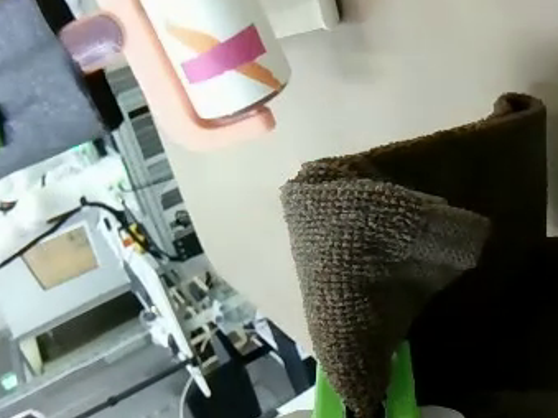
Question: Could you check if point column 331, row 86 is closer to the camera than 40 cm? True or false?
Answer: True.

Question: how far away is point column 56, row 132 from the camera in this shot
Measure in cm. Tell me briefly.
Answer: Roughly 28.0 cm.

Question: Find the depth of point column 295, row 61. Measure in cm. Tell me briefly.
Answer: Depth: 35.4 cm.

Question: Say how much deeper point column 84, row 198 sits than point column 364, row 60. Measure in cm. Tell me briefly.
Answer: Approximately 169.2 cm.

Question: is point column 129, row 137 nearer to camera compared to point column 405, row 377
True or false?
Answer: False.

